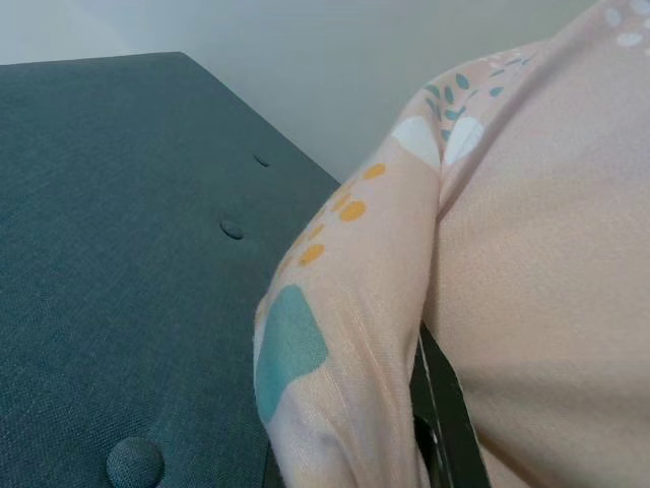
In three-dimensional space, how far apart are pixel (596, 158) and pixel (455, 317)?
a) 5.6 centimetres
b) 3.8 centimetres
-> a
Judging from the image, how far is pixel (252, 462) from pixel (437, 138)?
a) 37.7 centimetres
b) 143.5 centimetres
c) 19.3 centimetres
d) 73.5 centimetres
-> c
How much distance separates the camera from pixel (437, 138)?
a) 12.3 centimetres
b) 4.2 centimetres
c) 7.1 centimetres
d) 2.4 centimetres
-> a
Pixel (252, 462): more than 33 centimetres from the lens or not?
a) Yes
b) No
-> b
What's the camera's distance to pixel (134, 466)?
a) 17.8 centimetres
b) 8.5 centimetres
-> a
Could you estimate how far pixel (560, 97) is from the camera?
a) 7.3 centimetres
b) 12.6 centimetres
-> b
